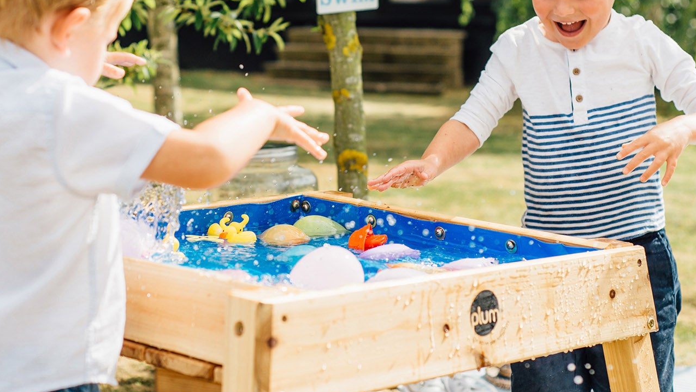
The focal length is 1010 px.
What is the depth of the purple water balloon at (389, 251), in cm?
195.3
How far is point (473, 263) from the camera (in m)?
1.830
